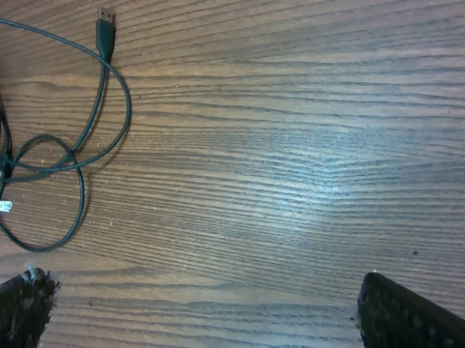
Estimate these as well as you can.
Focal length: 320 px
How far sideways must you move the gripper to be aligned with the plug at [107, 30]?

3.6 in left, roughly.

In the end effector frame, what up/down move lines me up with the plug at [107, 30]?

A correction of 2.8 in up.

How deep is the plug at [107, 30] relative to the fingertips, in the gripper's pointing direction?

The plug at [107, 30]: 9.0 in.

